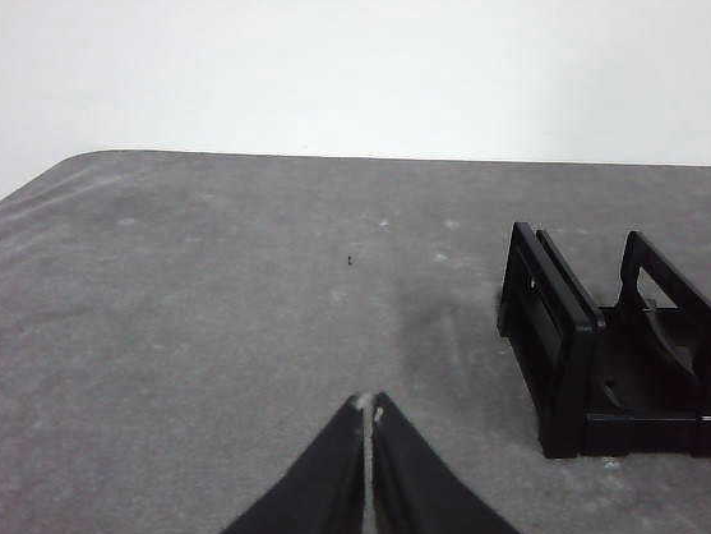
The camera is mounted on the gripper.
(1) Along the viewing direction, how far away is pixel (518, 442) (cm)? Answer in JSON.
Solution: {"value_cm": 30.4}
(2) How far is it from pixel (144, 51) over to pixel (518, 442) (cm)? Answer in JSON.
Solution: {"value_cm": 61.5}
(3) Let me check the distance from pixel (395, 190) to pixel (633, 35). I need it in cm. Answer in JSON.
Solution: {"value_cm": 33.2}
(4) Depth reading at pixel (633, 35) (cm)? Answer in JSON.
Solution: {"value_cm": 66.5}
